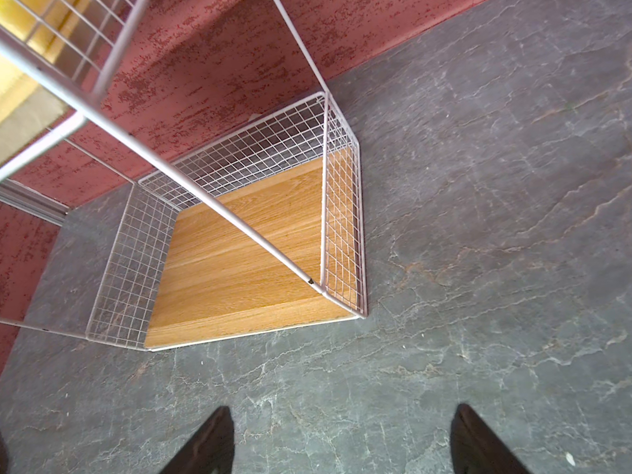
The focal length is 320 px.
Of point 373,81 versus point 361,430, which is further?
point 373,81

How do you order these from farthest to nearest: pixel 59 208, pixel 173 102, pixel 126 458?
1. pixel 59 208
2. pixel 173 102
3. pixel 126 458

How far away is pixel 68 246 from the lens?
691 mm

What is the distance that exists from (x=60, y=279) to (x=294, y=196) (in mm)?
546

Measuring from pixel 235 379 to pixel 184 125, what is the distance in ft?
1.41

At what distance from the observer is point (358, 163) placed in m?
0.37

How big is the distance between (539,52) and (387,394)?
0.34 meters

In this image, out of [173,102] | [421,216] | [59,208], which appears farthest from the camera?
[59,208]

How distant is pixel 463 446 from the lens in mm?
81

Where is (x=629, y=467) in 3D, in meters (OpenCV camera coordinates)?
(0.183, 0.126, 0.170)

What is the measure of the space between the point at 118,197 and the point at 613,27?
30.65 inches

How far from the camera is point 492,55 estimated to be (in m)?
0.34

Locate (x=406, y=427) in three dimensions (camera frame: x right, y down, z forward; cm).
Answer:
(7.0, 13.7, 23.8)

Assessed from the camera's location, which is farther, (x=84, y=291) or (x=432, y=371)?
(x=84, y=291)

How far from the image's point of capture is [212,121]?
0.57 m

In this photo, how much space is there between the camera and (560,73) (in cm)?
28.6

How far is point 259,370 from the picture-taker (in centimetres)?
32.8

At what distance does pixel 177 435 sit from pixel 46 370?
13.32 inches

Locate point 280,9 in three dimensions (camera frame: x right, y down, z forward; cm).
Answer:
(-2.5, -15.9, 24.4)

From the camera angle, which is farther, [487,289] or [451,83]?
[451,83]

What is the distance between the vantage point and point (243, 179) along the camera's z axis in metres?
0.46

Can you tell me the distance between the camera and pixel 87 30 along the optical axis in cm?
11.8

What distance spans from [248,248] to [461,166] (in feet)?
0.82
